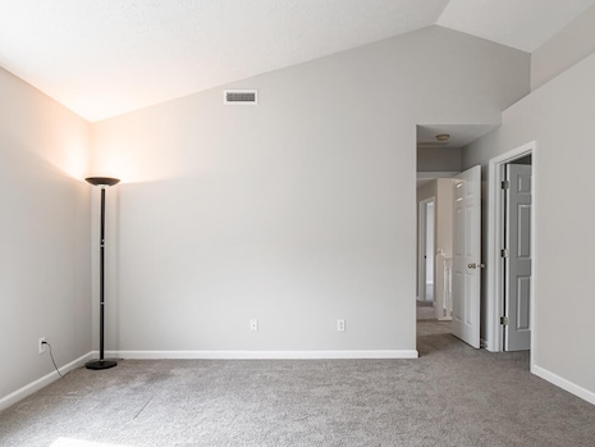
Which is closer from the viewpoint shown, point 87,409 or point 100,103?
point 87,409

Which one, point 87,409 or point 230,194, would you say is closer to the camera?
point 87,409

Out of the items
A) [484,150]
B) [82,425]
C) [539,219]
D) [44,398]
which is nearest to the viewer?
[82,425]

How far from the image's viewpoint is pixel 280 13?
3.28 metres

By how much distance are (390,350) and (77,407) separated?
283 cm

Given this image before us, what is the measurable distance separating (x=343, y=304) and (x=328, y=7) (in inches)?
105

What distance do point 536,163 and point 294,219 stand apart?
7.42ft

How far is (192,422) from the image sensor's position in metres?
2.55

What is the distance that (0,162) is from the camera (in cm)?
286

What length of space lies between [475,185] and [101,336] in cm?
422

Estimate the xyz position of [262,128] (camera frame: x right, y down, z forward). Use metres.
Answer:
(-0.35, -0.96, 4.18)

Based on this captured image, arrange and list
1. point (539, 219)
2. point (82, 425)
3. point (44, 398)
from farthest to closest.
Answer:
point (539, 219) > point (44, 398) > point (82, 425)

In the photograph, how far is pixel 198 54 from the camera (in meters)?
3.54

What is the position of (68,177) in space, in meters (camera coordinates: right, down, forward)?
(-2.13, -0.42, 3.75)

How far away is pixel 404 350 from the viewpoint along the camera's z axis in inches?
159

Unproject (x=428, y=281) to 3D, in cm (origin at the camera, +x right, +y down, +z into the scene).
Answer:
(349, 156, 1065)

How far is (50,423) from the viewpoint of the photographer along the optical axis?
252 centimetres

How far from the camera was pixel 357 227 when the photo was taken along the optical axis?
4115 millimetres

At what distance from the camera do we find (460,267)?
193 inches

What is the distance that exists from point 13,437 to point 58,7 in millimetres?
2618

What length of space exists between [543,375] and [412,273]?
141cm

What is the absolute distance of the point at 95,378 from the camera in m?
3.43

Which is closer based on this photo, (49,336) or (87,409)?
(87,409)
